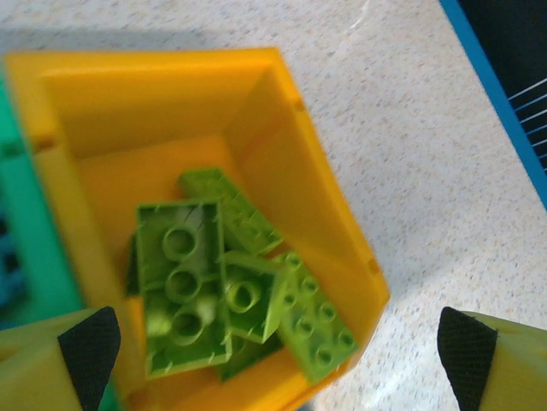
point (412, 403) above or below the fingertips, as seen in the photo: below
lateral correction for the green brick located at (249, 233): left
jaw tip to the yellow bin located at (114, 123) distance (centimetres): 13
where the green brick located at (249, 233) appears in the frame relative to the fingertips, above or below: above
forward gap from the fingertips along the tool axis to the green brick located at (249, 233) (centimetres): 9
